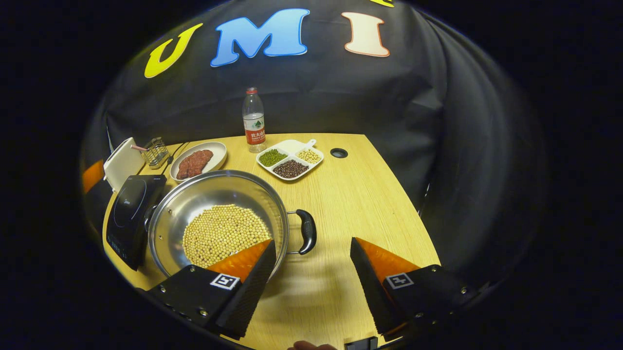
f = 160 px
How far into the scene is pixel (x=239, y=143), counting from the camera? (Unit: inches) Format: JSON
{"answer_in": 20.3}
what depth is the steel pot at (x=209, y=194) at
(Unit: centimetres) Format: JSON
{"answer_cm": 29.0}
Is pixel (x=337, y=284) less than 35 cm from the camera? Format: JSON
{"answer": true}
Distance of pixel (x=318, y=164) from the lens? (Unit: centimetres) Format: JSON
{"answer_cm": 42.9}
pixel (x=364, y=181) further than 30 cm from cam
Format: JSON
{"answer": true}
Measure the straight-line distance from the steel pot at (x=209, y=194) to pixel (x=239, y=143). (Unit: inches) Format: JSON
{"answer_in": 11.6}
